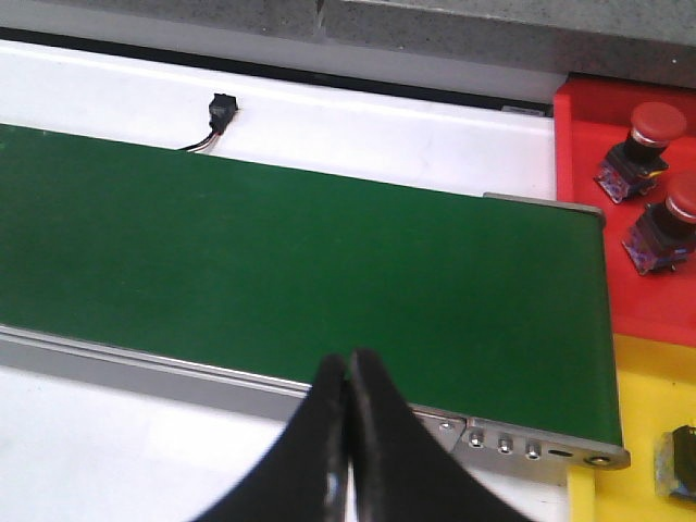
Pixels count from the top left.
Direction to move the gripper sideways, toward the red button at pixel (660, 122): right.
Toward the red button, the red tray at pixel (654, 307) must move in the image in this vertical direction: up.
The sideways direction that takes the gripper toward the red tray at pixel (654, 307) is right.
